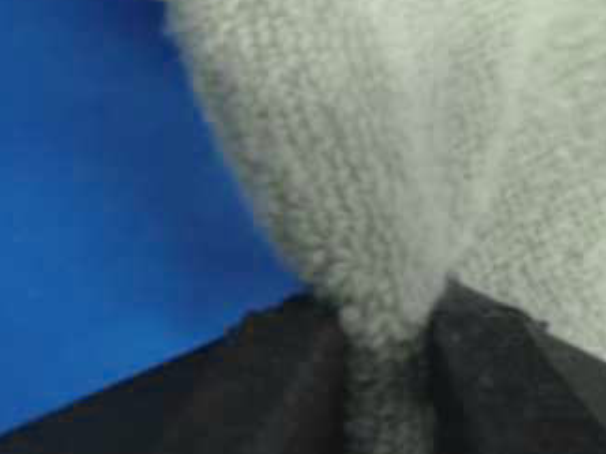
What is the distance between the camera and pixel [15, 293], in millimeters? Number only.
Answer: 263
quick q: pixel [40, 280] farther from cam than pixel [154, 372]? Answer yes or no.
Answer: yes
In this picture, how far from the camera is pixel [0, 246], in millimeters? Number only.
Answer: 261
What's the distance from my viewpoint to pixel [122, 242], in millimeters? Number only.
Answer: 258
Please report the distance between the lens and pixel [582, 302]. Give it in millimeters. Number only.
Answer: 209
